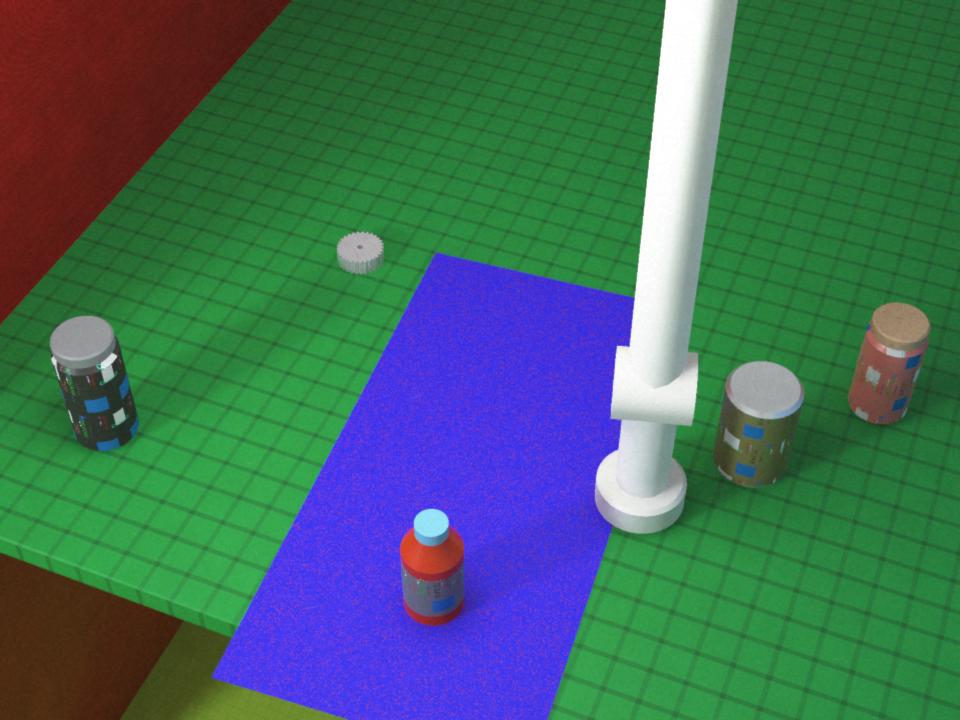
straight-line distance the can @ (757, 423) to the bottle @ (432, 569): 1.1 feet
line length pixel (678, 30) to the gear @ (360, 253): 2.2 feet
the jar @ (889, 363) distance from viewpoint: 4.7 feet
